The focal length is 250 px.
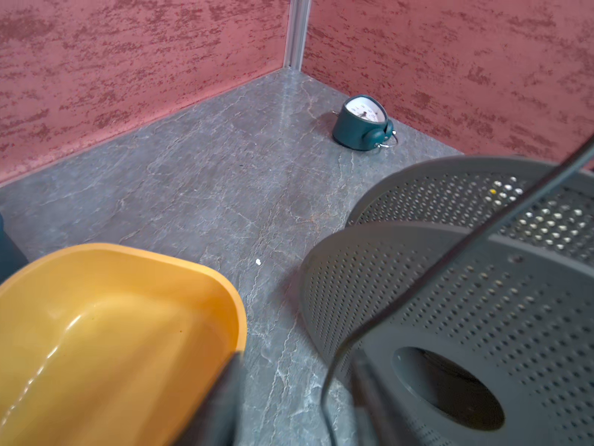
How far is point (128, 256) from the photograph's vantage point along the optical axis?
0.191 meters

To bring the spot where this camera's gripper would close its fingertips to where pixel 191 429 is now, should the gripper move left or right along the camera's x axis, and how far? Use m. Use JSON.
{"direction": "left", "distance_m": 0.025}

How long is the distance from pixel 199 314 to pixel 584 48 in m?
0.658

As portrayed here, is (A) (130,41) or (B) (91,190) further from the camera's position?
(A) (130,41)

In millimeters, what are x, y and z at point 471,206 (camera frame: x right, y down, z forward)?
(95, -8, 138)

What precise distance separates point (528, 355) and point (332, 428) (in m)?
0.160

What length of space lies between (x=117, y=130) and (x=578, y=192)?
1.626 feet

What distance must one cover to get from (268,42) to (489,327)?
0.648 m

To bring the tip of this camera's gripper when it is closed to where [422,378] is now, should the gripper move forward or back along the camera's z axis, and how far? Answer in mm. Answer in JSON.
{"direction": "forward", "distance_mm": 68}

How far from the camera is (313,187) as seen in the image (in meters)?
0.371

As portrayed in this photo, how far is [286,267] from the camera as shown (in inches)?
11.14

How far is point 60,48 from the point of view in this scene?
0.287 meters

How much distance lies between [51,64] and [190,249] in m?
0.261

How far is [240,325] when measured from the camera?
172mm

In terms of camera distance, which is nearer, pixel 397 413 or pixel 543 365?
pixel 397 413

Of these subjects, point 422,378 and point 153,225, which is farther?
point 153,225

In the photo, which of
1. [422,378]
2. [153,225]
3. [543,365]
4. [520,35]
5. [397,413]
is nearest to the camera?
[397,413]

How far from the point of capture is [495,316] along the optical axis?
9.6cm

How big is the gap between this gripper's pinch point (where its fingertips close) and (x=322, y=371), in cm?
15.3

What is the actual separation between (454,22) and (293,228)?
48.1cm

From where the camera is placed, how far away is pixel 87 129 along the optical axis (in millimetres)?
355

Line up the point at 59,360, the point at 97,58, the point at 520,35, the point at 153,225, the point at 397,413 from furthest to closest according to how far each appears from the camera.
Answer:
the point at 520,35, the point at 97,58, the point at 153,225, the point at 59,360, the point at 397,413

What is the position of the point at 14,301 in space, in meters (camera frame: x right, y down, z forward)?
(-0.191, 0.050, 0.168)

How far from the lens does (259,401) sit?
0.205 metres

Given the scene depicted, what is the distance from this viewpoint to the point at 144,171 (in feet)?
1.091

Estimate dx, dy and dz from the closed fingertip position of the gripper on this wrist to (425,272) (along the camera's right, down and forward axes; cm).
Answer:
(5.6, -3.0, 1.4)

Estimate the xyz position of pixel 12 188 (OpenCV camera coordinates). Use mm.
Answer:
(-325, -37, 283)
